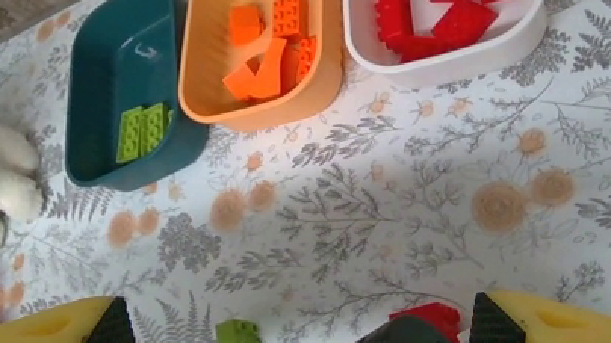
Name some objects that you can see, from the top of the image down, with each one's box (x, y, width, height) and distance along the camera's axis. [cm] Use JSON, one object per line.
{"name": "orange toy block", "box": [230, 5, 35, 40], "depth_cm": 64.1}
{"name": "red toy block", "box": [393, 35, 58, 28], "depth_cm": 50.7}
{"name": "orange toy block", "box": [296, 36, 20, 47], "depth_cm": 58.1}
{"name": "orange toy block", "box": [250, 38, 37, 62], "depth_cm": 57.2}
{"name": "orange toy block", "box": [281, 44, 20, 50], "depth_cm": 58.1}
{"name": "orange toy block", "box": [222, 60, 34, 41], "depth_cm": 60.2}
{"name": "green toy block", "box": [142, 103, 24, 51], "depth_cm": 67.1}
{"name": "green toy block", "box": [116, 107, 28, 58], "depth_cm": 67.4}

